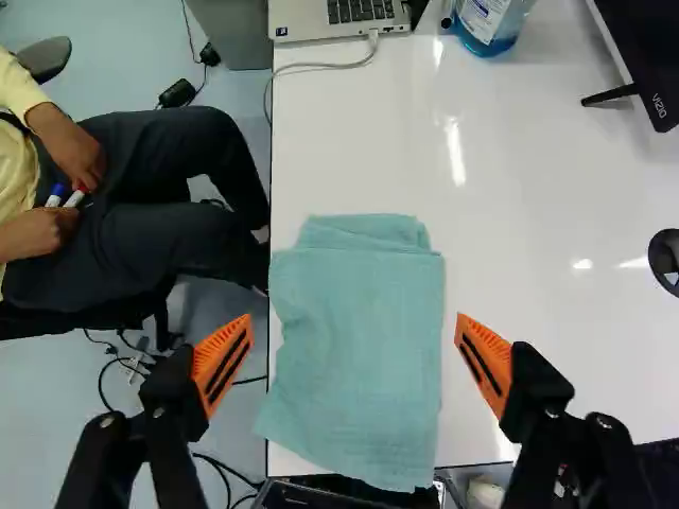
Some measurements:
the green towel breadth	168mm.
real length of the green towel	274mm.
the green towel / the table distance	267mm.
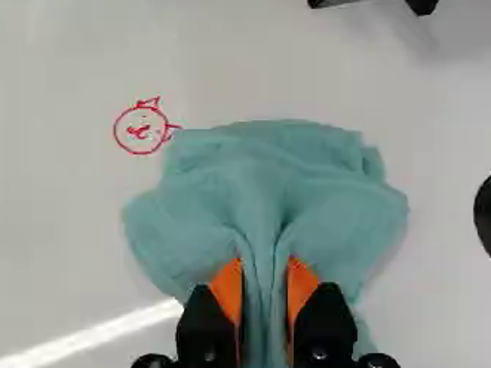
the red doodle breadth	41mm.
